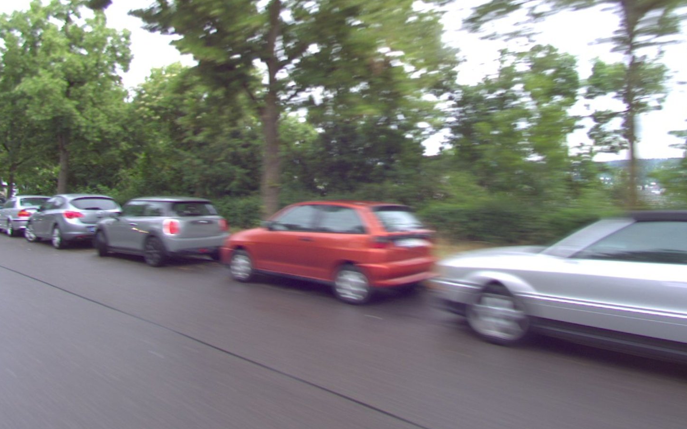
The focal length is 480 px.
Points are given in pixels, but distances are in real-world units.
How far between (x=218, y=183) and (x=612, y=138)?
16.3 metres

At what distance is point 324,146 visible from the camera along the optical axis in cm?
1654

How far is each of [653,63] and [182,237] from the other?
643 inches

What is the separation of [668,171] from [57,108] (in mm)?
22362

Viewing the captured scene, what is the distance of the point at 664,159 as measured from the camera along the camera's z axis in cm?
1637

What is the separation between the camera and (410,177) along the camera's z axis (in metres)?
15.7

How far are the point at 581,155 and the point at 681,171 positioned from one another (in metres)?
6.67

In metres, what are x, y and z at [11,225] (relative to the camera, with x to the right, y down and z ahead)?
(-11.44, 0.36, 16.42)

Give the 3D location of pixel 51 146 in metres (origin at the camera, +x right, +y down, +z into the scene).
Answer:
(-13.40, -3.06, 21.69)

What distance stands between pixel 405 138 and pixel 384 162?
136cm

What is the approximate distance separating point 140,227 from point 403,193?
25.3ft

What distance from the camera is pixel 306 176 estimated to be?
1719 cm

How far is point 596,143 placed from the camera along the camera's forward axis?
16445 mm

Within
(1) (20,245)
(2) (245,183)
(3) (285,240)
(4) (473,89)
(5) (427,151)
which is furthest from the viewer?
(2) (245,183)

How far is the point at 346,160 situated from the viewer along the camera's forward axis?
16.6 m

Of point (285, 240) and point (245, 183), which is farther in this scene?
point (245, 183)

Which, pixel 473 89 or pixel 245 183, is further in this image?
pixel 245 183

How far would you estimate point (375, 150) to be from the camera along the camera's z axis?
16.9m

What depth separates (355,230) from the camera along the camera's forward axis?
6.48 metres

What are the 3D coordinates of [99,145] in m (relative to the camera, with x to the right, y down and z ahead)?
(-10.50, -2.90, 20.36)

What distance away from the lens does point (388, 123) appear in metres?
16.0

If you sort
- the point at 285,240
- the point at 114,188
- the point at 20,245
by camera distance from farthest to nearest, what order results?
the point at 114,188
the point at 20,245
the point at 285,240

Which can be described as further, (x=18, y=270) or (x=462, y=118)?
(x=462, y=118)
